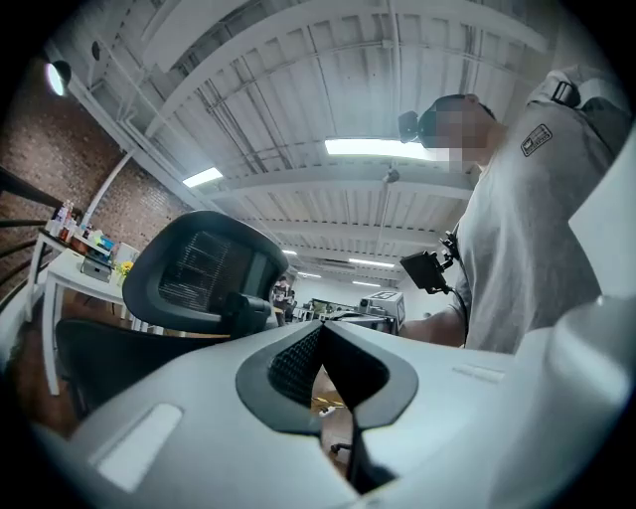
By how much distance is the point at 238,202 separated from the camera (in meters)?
3.502

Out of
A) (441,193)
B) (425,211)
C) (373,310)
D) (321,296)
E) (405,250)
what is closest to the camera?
(373,310)

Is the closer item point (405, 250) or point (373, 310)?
point (373, 310)

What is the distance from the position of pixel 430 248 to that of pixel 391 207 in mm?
1662

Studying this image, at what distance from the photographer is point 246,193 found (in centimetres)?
257.7

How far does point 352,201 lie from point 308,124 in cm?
151.2

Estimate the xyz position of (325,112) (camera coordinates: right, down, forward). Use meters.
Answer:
(0.064, -1.559, 1.324)

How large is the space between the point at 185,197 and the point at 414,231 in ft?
17.451

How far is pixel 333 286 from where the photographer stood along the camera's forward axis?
503.1 centimetres

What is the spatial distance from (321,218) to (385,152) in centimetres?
240.0

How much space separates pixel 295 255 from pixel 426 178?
4.415 m

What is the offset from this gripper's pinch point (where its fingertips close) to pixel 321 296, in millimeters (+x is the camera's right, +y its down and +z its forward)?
(52, 1491, 4901)

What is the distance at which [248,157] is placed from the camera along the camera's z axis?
6.987 feet

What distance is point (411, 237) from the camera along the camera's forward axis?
2.934m

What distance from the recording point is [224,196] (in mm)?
2749

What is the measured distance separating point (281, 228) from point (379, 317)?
3933 millimetres

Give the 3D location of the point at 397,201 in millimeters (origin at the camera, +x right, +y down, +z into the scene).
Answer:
(1360, -879, 2367)

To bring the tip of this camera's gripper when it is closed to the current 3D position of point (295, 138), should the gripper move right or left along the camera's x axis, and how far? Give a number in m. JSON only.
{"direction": "left", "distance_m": 0.329}

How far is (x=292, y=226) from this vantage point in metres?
3.856

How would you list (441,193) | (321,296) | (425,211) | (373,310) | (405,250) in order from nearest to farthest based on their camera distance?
1. (373,310)
2. (441,193)
3. (425,211)
4. (405,250)
5. (321,296)

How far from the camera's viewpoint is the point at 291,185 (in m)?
2.160

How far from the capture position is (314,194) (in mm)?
2732

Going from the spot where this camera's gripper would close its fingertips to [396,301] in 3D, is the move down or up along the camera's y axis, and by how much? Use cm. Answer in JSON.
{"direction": "down", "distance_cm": 4.3}

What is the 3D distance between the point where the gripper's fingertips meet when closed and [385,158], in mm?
2215

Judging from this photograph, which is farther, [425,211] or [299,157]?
[425,211]

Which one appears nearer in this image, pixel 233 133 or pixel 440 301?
pixel 233 133

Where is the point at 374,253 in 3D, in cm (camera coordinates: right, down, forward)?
(171.0, 3.9, 455.4)
